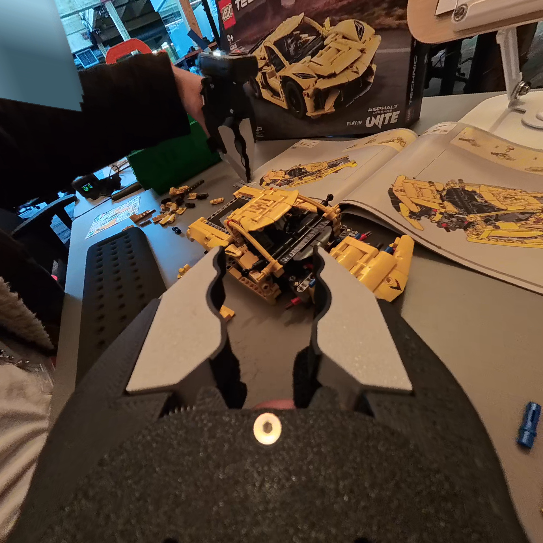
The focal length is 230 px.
Comparing how far the grey table @ (458, 337) and the half-built yellow car @ (282, 235) are from the camera, the farther is the half-built yellow car.
distance from the half-built yellow car @ (282, 235) to the open instruction booklet @ (381, 188) is roughly 0.121 m
Relative to the camera, the surface at (209, 300) sits at a depth of 0.092 m.
Depth comparison of the surface at (539, 251) and the surface at (14, 367): the farther is the surface at (14, 367).
